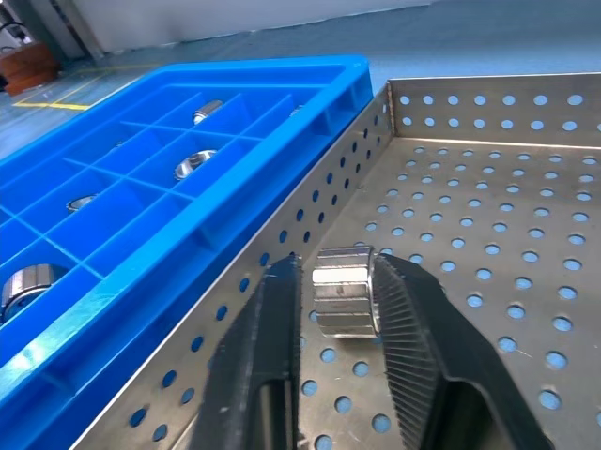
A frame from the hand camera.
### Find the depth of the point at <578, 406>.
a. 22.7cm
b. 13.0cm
b

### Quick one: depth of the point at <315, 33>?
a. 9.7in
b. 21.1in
b

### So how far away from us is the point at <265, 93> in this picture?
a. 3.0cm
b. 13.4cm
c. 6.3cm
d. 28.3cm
d

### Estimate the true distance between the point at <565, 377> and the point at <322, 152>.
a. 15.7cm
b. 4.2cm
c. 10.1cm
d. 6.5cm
a

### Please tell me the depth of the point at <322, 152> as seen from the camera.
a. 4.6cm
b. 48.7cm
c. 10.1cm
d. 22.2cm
d

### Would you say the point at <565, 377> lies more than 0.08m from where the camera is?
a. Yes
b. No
a

